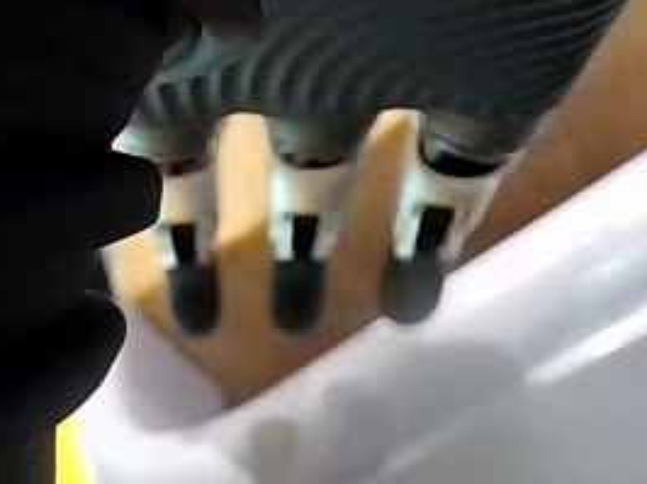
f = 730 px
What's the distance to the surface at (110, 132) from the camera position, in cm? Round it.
Approximately 6 centimeters

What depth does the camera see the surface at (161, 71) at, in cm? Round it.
Approximately 8 centimeters

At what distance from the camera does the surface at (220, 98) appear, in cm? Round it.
Approximately 10 centimeters

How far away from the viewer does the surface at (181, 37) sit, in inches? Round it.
Approximately 3 inches

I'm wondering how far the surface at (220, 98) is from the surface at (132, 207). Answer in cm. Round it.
Approximately 4 centimeters

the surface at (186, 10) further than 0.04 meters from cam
Yep

